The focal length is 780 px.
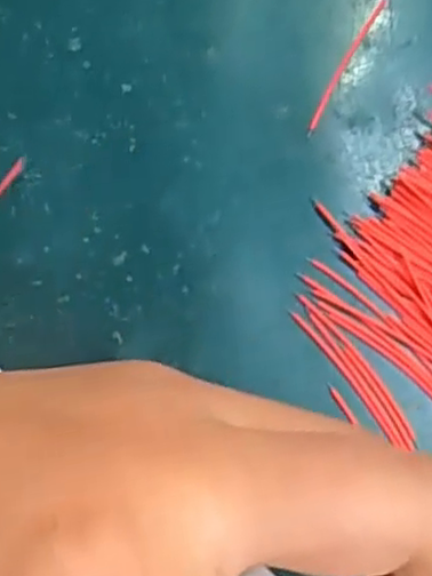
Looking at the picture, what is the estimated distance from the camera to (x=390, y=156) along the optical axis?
0.24 metres

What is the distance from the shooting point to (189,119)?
24.3cm

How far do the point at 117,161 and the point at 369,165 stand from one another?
78 millimetres

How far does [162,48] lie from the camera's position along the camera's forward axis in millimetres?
247

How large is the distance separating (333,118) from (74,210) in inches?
3.36

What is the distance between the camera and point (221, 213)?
0.24 meters

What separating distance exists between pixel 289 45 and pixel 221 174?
50mm

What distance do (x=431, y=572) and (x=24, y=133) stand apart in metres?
0.18

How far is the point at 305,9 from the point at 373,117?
0.04m

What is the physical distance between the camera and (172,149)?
0.24 meters

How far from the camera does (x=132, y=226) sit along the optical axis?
9.32 inches

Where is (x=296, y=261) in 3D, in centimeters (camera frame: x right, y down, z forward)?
(2.4, -0.8, 23.4)

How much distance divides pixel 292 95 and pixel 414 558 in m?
0.16

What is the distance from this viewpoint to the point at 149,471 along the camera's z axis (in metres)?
0.12

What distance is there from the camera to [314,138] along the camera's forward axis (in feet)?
0.80

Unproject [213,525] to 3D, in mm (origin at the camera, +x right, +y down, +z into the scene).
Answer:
(0, 36, 122)

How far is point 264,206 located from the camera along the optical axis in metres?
0.24

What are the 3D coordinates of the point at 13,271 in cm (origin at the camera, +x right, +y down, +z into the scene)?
(-6.0, -0.5, 23.2)
